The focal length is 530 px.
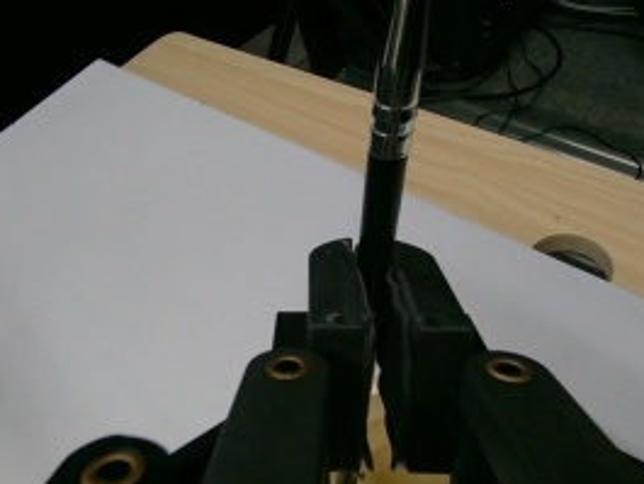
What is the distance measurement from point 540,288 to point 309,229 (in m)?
0.154

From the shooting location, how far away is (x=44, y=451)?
31.6 cm

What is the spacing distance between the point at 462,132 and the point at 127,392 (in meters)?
0.311

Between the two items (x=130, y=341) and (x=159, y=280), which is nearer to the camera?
(x=130, y=341)

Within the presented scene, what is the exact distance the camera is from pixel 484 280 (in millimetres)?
312

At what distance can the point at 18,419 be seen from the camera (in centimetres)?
33.6

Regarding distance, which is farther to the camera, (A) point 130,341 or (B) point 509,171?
(B) point 509,171

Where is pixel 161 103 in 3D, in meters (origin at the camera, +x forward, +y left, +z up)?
(0.521, 0.159, 0.138)

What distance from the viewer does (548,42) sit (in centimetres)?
148.7

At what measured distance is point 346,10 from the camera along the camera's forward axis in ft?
4.536

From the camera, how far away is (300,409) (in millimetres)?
63

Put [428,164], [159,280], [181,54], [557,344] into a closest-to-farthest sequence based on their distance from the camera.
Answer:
[557,344], [159,280], [428,164], [181,54]

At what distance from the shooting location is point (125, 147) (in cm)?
49.1

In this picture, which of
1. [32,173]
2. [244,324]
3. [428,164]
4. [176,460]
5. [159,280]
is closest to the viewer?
[176,460]

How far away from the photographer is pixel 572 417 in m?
0.062

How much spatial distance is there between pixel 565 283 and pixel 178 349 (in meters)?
0.236

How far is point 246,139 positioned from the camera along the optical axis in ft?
1.480

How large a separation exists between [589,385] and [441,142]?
8.76 inches

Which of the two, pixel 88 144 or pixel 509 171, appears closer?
pixel 509 171

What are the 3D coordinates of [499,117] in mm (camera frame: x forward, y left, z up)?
(1356, -452, 317)

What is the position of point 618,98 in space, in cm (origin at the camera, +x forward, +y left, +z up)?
(129.1, -72.1, 34.9)

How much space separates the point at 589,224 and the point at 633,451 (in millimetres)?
150

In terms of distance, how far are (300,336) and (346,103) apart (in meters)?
0.417
